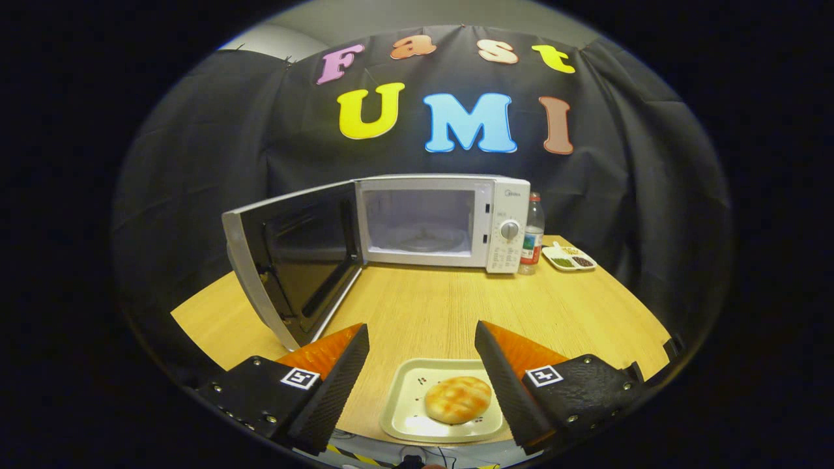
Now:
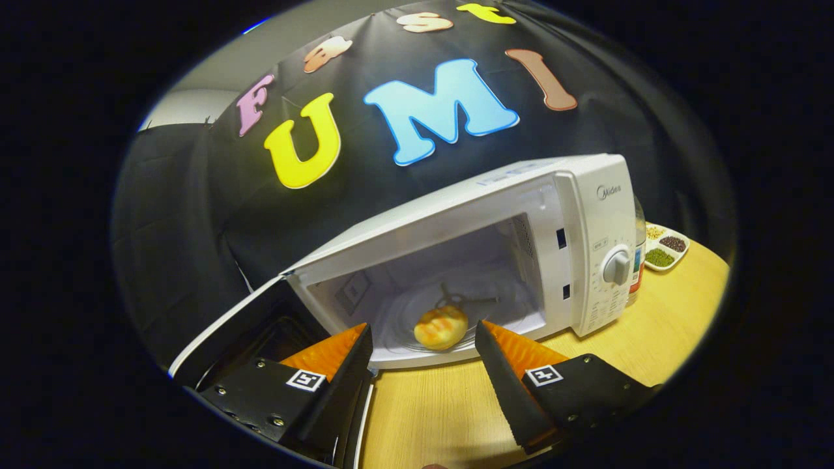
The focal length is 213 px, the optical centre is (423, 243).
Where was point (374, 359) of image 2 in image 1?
[369, 251]
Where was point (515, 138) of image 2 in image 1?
[508, 161]
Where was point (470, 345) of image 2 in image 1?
[428, 254]
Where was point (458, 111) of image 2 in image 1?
[479, 130]
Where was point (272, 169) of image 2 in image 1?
[336, 118]
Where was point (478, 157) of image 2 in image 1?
[476, 164]
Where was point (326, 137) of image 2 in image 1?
[388, 113]
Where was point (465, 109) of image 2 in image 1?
[484, 131]
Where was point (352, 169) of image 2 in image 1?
[394, 140]
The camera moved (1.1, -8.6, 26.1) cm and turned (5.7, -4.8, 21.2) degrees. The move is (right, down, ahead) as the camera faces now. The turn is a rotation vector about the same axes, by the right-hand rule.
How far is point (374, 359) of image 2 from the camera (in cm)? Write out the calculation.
In image 1: (369, 251)
Lens distortion: too large to triangulate
Estimated depth ≈ 27.7 cm
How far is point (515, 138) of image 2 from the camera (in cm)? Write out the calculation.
In image 1: (508, 161)
Lens distortion: too large to triangulate
Estimated depth ≈ 43.4 cm
